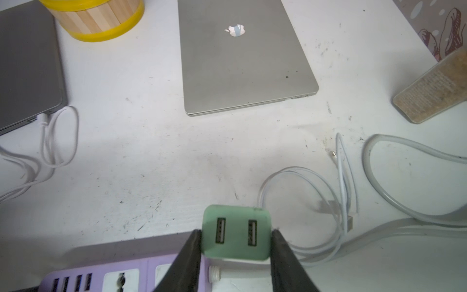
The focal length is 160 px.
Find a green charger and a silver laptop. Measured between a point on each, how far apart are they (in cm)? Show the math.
Green charger: at (236, 232), depth ≈ 9.2 cm
Silver laptop: at (250, 69), depth ≈ 28.0 cm
Offset across the image ≈ 16.9 cm
Depth offset = 28.0 - 9.2 = 18.8 cm
Straight-line distance = sqrt(offset across the image^2 + depth offset^2) = sqrt(16.9^2 + 18.8^2) = 25.3 cm
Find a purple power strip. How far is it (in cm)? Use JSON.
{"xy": [83, 279], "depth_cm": 15.9}
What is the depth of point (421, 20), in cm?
33.5
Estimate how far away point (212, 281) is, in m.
0.17
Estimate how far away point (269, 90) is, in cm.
26.4
